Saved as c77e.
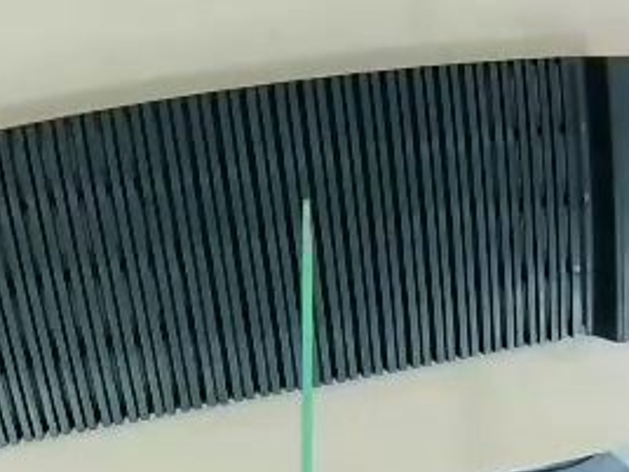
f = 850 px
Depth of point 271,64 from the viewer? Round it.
It's roughly 0.48 meters from the lens.
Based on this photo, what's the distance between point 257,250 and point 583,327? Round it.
Looks like 0.22 meters.
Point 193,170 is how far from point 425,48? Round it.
Around 0.16 meters.
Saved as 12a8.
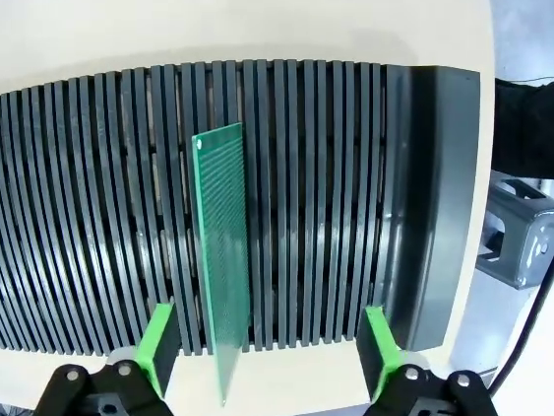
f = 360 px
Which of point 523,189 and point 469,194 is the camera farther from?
That's point 523,189.
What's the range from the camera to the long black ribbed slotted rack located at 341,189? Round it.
0.20 meters, roughly.
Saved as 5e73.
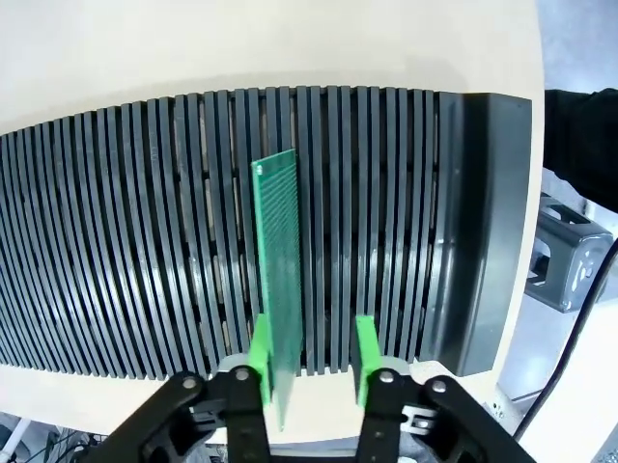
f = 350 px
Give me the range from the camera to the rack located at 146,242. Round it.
Estimated at 0.18 meters.
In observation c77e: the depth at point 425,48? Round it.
Roughly 0.49 meters.
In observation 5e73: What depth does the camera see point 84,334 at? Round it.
Depth: 0.20 meters.
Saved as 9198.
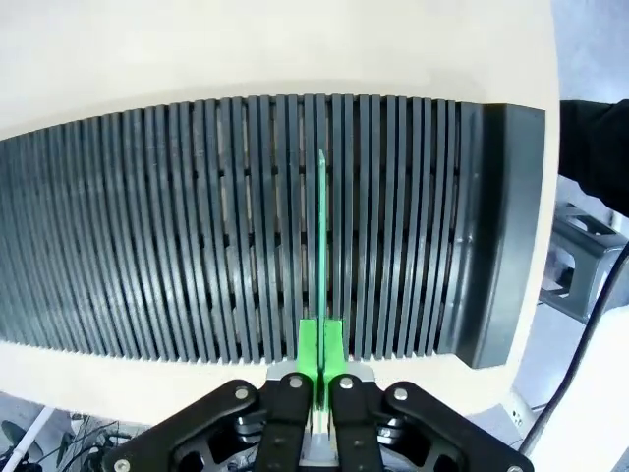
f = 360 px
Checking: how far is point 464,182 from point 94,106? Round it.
I get 0.25 meters.
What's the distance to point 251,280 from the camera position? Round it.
The camera is 0.22 meters from point 251,280.
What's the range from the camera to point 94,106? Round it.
The camera is 0.20 meters from point 94,106.
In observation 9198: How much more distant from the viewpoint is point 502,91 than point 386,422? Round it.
0.11 meters.
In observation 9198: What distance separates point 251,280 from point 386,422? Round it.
It comes to 0.14 meters.
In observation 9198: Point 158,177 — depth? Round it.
0.20 meters, roughly.
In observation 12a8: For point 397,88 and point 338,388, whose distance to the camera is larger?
It's point 338,388.
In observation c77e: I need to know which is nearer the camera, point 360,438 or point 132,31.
Looks like point 132,31.
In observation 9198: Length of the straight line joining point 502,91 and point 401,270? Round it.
Around 0.15 meters.
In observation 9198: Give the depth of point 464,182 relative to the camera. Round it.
It's 0.20 meters away.
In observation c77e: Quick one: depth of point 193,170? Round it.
It's roughly 0.46 meters from the lens.
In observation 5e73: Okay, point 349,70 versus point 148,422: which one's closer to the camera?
The nearer one is point 148,422.
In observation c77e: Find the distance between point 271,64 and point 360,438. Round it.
Somewhere around 0.24 meters.
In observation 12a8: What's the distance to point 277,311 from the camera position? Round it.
Roughly 0.21 meters.
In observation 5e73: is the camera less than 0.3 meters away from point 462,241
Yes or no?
yes
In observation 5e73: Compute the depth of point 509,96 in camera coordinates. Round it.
Its depth is about 0.15 meters.
